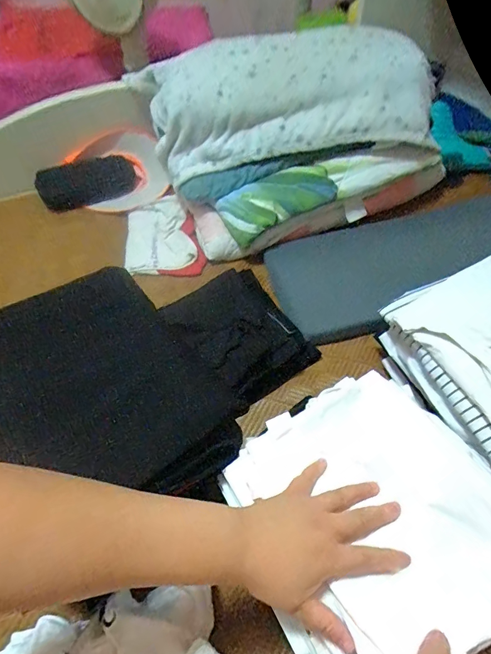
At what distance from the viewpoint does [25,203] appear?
948 millimetres

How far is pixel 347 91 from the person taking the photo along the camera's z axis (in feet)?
2.38

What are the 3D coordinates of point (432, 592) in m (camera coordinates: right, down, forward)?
(0.159, 0.226, 0.327)

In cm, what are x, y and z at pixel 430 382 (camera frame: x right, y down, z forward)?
(25.0, 7.6, 51.9)

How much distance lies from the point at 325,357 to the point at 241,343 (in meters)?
0.16

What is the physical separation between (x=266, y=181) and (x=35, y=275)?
1.763 feet

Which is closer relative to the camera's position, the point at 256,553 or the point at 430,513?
the point at 256,553

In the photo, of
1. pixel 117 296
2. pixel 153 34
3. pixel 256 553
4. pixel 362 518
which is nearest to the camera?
pixel 256 553

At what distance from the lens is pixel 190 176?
0.77m

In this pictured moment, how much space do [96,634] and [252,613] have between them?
17.7cm

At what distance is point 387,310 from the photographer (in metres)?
0.58

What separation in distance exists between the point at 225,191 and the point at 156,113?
0.25 m

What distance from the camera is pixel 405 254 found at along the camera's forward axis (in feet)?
2.71

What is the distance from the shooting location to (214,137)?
0.74m

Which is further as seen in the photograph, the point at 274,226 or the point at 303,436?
the point at 274,226

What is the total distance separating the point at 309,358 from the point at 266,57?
0.59 m

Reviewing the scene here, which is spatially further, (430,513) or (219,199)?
(219,199)

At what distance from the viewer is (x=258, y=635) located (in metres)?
0.44

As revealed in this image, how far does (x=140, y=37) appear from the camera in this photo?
1193 millimetres

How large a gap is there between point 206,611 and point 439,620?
0.767 feet

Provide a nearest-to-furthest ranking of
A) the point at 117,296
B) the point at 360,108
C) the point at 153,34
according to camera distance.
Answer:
the point at 117,296 < the point at 360,108 < the point at 153,34

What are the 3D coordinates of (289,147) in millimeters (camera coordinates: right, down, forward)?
(86, -352, 749)

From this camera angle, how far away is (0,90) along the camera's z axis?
4.217 feet
